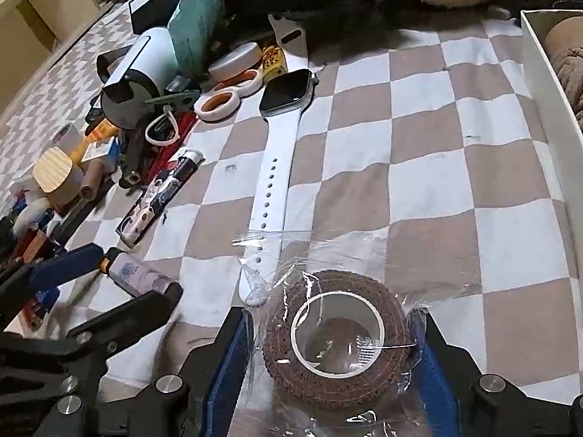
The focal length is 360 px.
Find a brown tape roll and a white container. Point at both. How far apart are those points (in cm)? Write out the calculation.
Brown tape roll: pixel (335, 342), depth ≈ 10.9 cm
White container: pixel (574, 175), depth ≈ 11.4 cm
Gap across the image ≈ 10.9 cm
Depth gap = 11.4 − 10.9 = 0.5 cm
Distance = √(gap across the image² + depth gap²) = √(10.9² + 0.5²) = 10.9 cm
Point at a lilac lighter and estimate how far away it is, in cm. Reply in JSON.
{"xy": [143, 277], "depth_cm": 17.7}
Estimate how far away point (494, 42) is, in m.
0.211
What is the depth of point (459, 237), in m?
0.141
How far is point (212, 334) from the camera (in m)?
0.153
